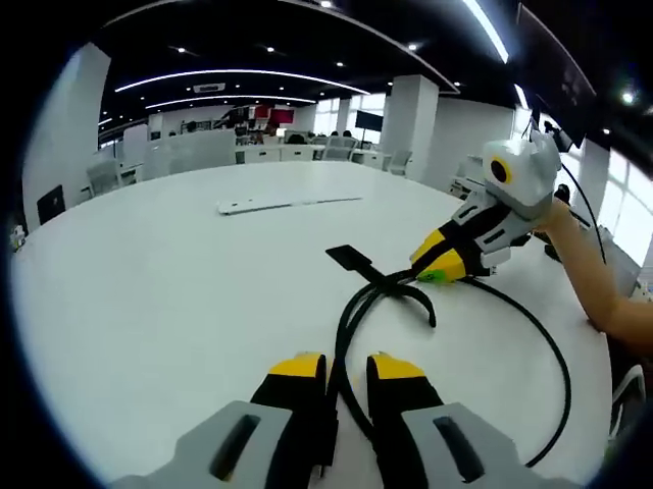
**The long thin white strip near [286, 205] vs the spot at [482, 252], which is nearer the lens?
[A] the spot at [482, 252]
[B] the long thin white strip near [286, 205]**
A

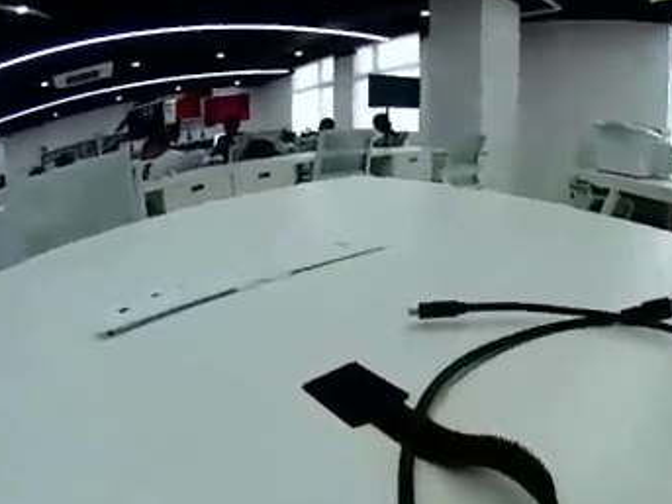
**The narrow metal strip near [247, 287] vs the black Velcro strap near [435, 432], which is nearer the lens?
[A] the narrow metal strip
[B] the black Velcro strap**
B

